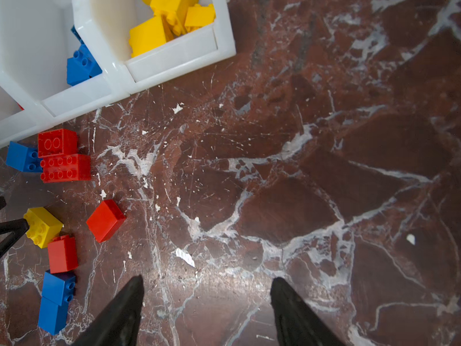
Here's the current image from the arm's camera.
Operator: In the camera's view, which direction should the gripper travel to get farther from the blue brick at 22,159, right or left?
Robot: Right.
Operator: If you cut the picture in two and binned the half without the blue brick at 22,159, which half, left or right, did you bin?
Robot: Right.
